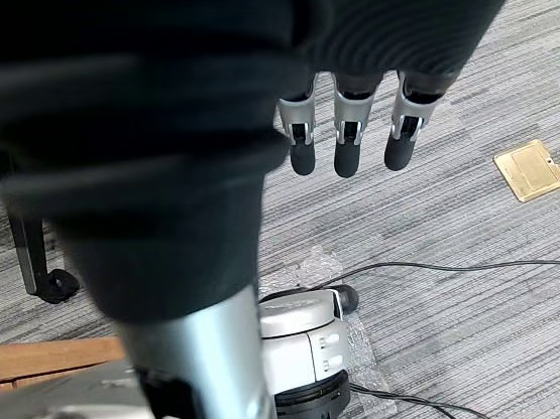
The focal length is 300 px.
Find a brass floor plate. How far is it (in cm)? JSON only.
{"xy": [531, 169], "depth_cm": 70.3}
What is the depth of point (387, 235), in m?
0.684
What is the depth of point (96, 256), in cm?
9.7
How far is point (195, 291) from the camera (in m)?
0.111
